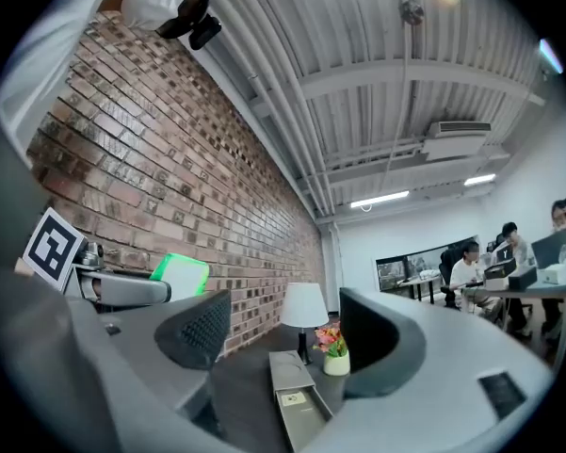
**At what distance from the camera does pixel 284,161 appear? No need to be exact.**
Approximately 2.2 m.

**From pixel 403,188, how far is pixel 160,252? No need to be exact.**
The distance is about 4.2 m.

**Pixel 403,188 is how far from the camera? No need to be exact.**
Close to 2.7 m.

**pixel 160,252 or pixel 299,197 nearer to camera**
Pixel 160,252 is nearer.

